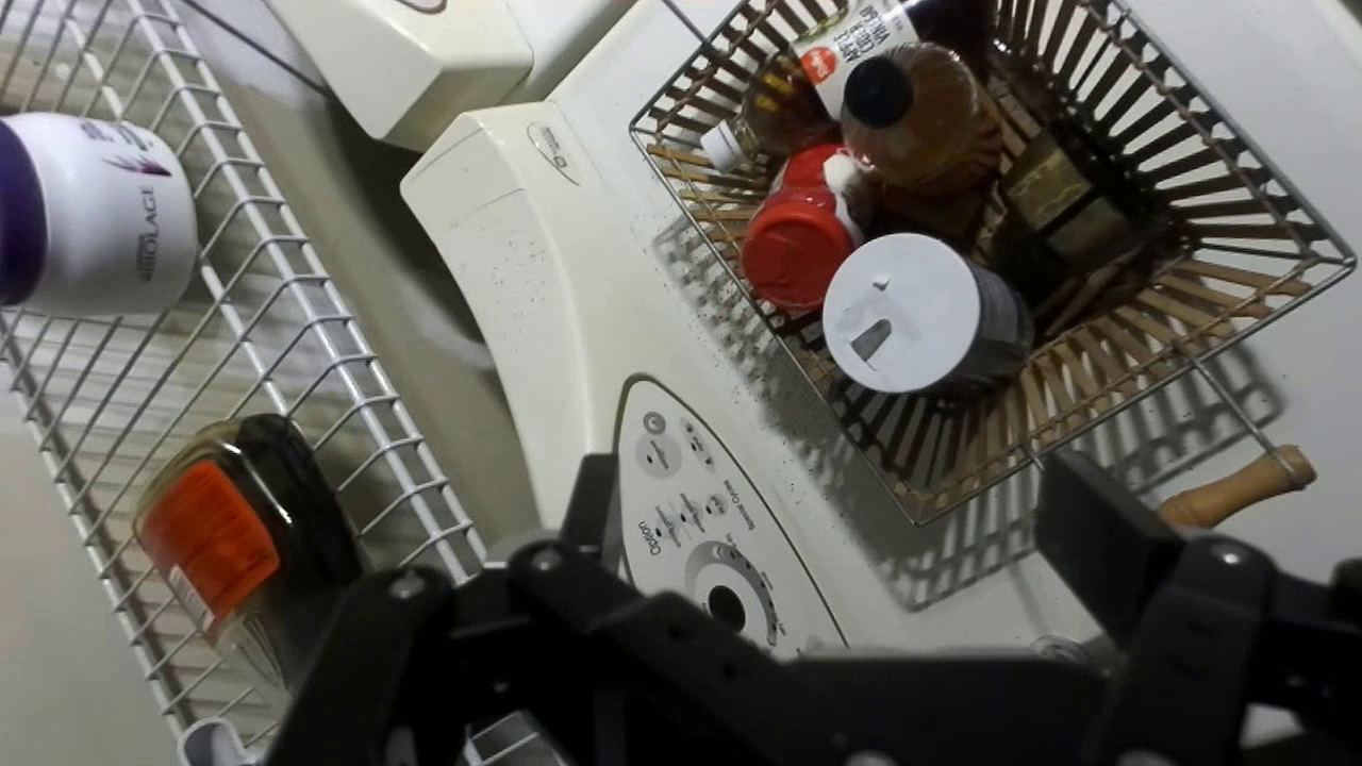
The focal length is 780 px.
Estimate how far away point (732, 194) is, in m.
0.546
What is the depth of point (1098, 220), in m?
0.423
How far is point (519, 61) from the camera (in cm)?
70.8
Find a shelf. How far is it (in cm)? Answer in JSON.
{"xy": [352, 367], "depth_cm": 38.6}
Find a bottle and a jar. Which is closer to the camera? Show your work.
Bottle: at (241, 532), depth ≈ 34.4 cm
Jar: at (108, 219), depth ≈ 37.9 cm
Compare the depths: 34.4 < 37.9
Closer to the camera: bottle
